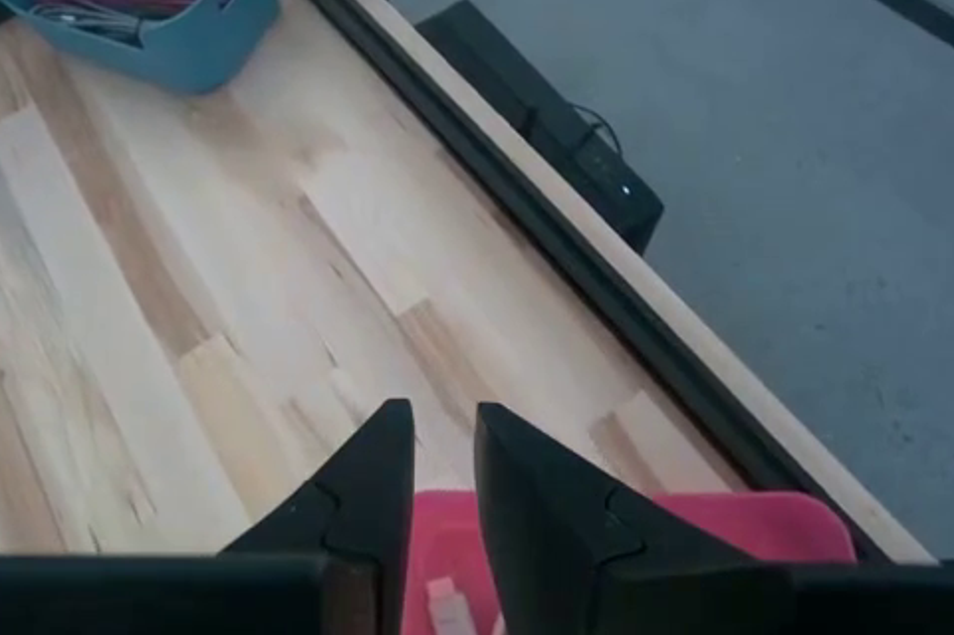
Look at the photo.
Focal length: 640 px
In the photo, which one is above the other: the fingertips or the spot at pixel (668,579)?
The fingertips.

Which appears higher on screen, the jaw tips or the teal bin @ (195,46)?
The teal bin @ (195,46).

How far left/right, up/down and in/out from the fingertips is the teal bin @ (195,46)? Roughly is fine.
Left 14 cm, up 7 cm, forward 38 cm.

